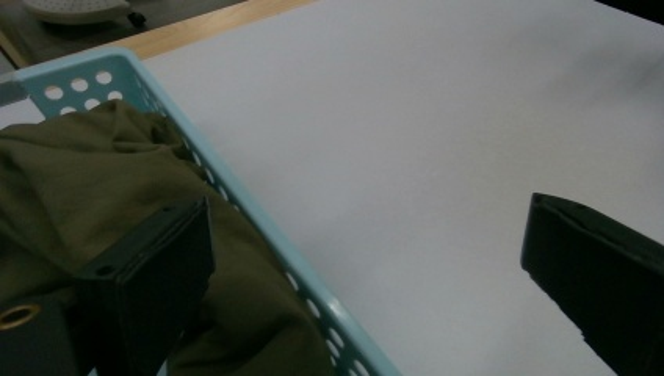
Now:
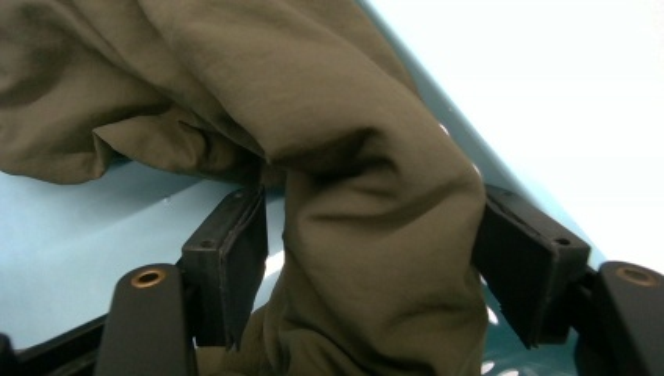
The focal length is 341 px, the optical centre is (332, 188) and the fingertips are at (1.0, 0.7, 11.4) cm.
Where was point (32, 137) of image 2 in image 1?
out of view
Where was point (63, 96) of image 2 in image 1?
out of view
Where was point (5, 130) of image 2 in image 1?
out of view
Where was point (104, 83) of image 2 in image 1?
[28, 269]
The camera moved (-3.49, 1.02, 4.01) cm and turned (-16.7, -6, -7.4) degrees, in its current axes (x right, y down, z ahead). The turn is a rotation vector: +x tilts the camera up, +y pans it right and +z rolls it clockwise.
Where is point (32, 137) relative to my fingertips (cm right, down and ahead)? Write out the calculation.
Match in image 1: out of view, so can't triangulate
Estimated depth ≈ 14.1 cm
Right of the camera ≈ -12.6 cm
Down from the camera ≈ -2.1 cm
Offset = (right, down, depth) - fingertips = (-12.6, -2.1, 14.1) - (1.0, 0.7, 11.4) = (-13.6, -2.8, 2.7) cm
Between the fingers? no
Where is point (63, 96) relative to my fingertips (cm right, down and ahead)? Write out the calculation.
Match in image 1: out of view, so can't triangulate
Estimated depth ≈ 13.2 cm
Right of the camera ≈ -10.6 cm
Down from the camera ≈ -3.6 cm
Offset = (right, down, depth) - fingertips = (-10.6, -3.6, 13.2) - (1.0, 0.7, 11.4) = (-11.6, -4.3, 1.8) cm
Between the fingers? no
